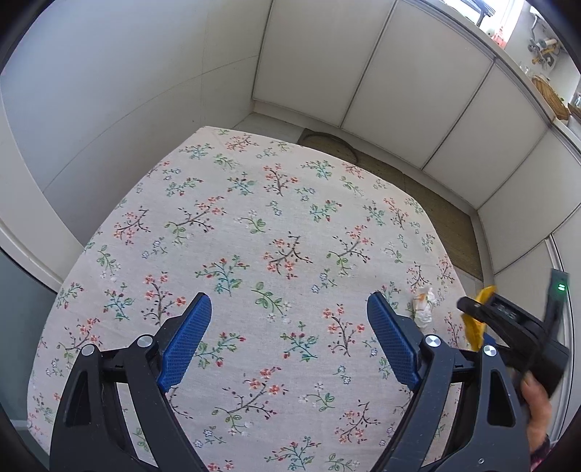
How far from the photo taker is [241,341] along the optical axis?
0.20 m

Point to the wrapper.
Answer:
[478,323]

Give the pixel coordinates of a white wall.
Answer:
(109, 91)

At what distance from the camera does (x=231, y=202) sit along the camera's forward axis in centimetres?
28.1

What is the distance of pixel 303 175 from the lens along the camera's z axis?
326mm

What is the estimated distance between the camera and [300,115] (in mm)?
855

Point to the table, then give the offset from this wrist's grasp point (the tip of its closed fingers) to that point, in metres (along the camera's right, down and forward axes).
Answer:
(236,218), offset (-0.066, -0.058, 0.140)

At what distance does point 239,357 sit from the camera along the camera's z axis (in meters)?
0.19

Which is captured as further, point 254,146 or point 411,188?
point 411,188

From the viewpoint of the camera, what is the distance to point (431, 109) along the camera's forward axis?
60.8 centimetres

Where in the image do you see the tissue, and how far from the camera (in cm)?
(423, 309), 24.2 cm

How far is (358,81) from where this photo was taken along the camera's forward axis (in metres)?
0.64

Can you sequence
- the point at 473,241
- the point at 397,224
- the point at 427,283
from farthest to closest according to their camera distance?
the point at 473,241 > the point at 397,224 > the point at 427,283

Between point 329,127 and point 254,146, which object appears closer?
point 254,146

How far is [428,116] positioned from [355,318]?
2.658 feet

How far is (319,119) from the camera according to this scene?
2.714ft

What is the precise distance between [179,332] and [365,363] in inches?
8.51

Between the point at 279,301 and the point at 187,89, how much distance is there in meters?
0.55

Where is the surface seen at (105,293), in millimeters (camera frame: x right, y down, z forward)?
(-205, 63, 180)

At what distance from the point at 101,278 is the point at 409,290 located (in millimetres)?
396

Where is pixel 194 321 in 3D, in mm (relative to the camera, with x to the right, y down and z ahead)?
(-43, 38, 89)
